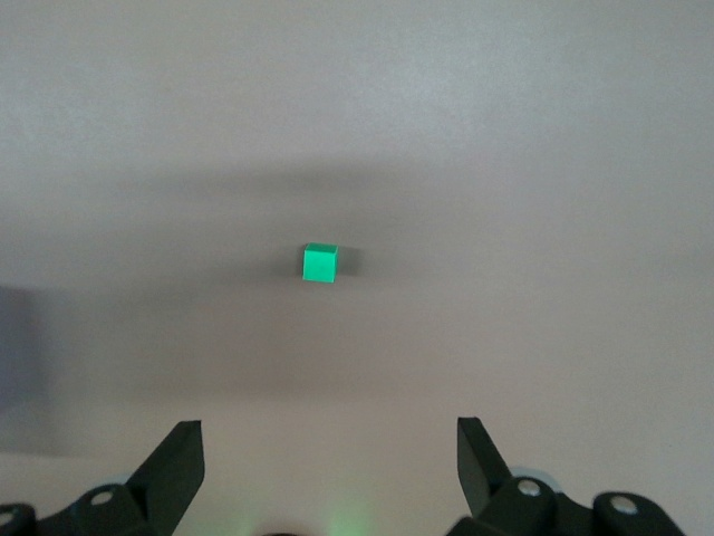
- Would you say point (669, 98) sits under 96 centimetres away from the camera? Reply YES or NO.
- YES
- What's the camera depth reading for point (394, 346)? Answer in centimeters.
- 55.0 centimetres
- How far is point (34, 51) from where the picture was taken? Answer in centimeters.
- 45.6 centimetres
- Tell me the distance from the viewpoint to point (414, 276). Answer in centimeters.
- 51.9 centimetres
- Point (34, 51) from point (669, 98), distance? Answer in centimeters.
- 67.1 centimetres
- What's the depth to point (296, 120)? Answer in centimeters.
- 46.8 centimetres
